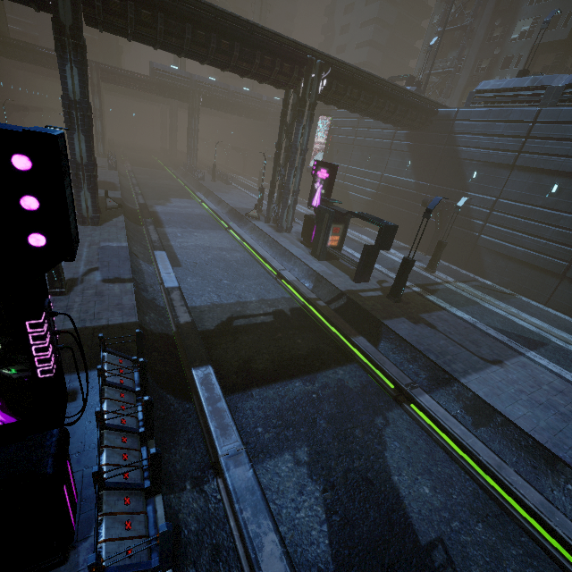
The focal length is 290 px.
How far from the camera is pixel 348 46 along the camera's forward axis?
53.6 metres

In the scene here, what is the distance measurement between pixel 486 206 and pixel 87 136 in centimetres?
2737

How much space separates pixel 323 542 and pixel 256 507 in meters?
1.73

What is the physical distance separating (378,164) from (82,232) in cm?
2848

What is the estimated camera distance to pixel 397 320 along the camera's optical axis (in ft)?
45.1

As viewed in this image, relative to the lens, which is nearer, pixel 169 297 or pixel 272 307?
pixel 169 297

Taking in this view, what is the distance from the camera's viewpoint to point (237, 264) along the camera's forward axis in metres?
19.0

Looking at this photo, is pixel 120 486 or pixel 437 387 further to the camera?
pixel 437 387

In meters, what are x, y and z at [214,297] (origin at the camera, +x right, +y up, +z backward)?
(-3.69, -0.57, -14.69)

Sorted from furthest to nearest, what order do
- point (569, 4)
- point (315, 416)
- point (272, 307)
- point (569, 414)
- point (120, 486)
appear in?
point (569, 4) → point (272, 307) → point (569, 414) → point (315, 416) → point (120, 486)

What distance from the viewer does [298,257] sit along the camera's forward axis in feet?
63.2

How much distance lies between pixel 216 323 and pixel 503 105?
85.5 feet

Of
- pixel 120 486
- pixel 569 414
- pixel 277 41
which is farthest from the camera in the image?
pixel 277 41

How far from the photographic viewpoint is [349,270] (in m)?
18.9

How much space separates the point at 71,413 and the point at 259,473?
4.68 m

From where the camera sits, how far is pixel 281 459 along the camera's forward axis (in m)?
7.66

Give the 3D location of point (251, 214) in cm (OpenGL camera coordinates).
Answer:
(-324, 668, -2691)

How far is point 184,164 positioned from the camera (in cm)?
4831

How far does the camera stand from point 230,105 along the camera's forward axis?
48531 mm

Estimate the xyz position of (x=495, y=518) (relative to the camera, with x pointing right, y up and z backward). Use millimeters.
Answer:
(5359, -5953, -7312)

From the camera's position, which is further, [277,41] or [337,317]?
[277,41]

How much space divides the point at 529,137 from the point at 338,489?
83.0 feet

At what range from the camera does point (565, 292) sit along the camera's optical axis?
1883 cm
